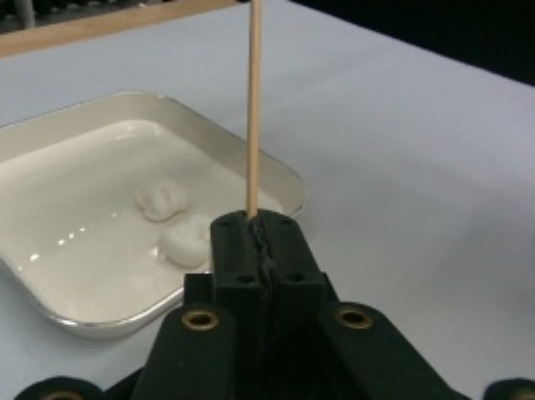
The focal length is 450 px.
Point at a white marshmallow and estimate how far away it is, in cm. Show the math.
Position in the image: (162, 196)
Endpoints: (137, 201), (186, 201)
Size in the image = 186 - 137 = 49 px
True size: about 2.6 cm
Distance from the camera = focal length * true size / size in the image = 450 * 2.6 / 49 = 23.9 cm
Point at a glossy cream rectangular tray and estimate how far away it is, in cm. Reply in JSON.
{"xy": [41, 178], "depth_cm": 24.5}
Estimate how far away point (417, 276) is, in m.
0.223
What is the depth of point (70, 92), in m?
0.324
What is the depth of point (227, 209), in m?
0.242
